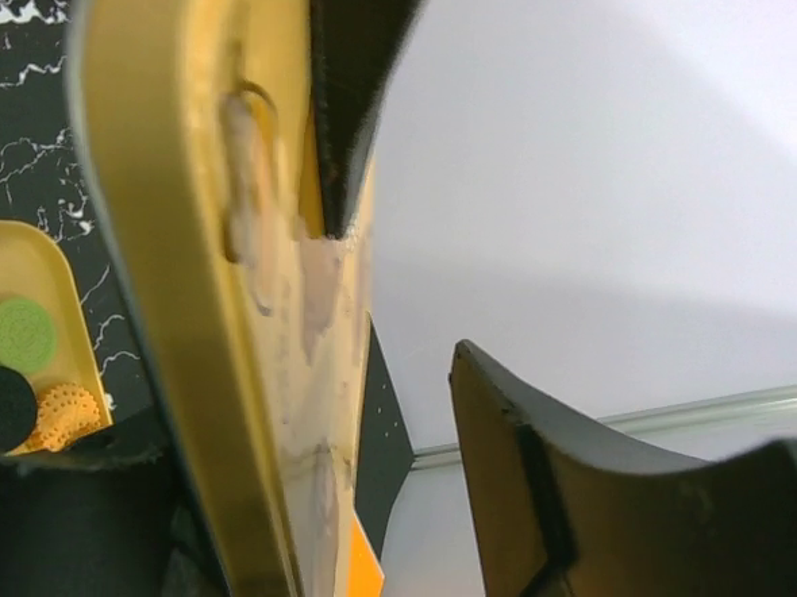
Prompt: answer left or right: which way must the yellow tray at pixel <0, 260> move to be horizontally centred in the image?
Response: right

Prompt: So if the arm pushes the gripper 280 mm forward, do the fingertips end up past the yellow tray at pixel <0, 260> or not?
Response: yes

